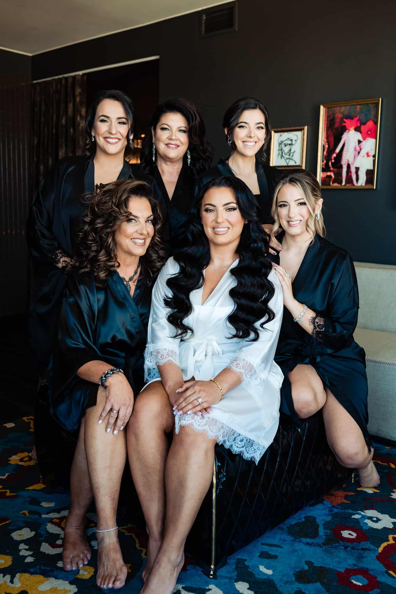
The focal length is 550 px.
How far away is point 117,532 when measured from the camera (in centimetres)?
179

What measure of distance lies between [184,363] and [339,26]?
9.69 ft

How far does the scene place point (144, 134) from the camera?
5547mm

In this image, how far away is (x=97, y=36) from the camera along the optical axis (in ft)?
17.7

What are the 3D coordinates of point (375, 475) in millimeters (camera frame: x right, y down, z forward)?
(760, 765, 2355)

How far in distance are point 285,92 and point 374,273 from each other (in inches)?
64.1

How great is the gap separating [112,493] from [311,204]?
136 centimetres

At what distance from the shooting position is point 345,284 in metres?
2.23

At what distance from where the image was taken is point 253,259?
211 centimetres

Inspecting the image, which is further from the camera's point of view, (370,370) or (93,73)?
(93,73)

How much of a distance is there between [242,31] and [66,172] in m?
2.54

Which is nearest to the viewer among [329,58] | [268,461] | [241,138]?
[268,461]

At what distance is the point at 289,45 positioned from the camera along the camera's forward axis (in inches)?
161

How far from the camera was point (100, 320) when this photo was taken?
2057 millimetres

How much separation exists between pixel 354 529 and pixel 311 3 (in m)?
3.53

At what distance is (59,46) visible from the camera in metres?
5.80

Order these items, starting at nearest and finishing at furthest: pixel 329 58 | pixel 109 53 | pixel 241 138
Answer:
pixel 241 138 < pixel 329 58 < pixel 109 53

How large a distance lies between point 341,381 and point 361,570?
0.70 metres

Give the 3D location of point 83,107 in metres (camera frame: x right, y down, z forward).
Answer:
(-1.19, -1.97, 5.69)

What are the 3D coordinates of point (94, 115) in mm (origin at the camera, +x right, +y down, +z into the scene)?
(-477, -842, 2537)

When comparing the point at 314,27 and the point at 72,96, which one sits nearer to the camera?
the point at 314,27

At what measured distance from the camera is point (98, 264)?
208 centimetres

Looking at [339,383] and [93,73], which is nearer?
[339,383]
